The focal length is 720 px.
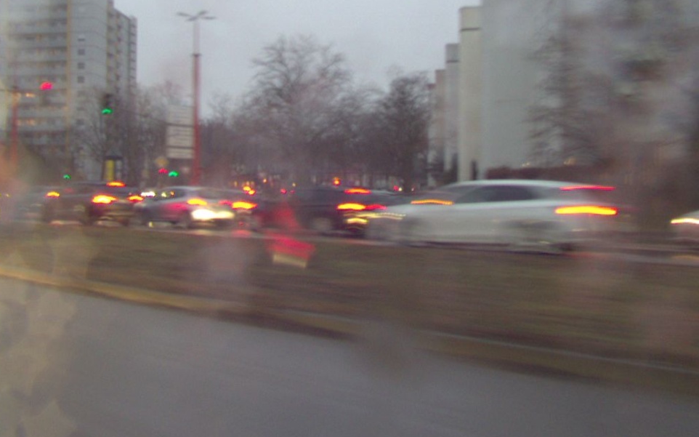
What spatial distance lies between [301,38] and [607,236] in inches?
2306

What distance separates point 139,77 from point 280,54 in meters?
29.8

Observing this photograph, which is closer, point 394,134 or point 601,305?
point 601,305

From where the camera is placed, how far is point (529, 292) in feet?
32.5

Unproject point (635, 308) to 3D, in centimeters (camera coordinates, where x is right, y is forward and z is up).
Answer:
(326, 887, -99)

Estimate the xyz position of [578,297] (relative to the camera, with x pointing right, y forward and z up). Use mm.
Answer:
(2857, 9607, -945)

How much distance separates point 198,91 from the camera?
45292 millimetres

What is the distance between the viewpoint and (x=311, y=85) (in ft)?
220

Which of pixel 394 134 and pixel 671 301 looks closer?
pixel 671 301

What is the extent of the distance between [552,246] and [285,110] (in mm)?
56668

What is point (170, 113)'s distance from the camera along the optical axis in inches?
1641

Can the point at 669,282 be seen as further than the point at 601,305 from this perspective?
Yes

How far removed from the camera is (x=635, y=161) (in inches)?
1513

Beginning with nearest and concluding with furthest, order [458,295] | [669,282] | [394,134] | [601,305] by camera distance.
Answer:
[601,305] → [458,295] → [669,282] → [394,134]

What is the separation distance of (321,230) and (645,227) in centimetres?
930

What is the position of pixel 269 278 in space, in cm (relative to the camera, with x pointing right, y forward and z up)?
(-118, 1059, -85)

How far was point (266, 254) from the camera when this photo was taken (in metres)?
14.6

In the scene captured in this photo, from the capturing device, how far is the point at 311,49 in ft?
223

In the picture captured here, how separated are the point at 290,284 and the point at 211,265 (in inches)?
129

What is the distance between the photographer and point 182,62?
137 ft

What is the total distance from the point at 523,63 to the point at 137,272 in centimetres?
5707

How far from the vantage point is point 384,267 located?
12.5 m

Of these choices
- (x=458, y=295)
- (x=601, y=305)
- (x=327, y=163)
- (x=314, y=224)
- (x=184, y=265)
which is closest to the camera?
(x=601, y=305)
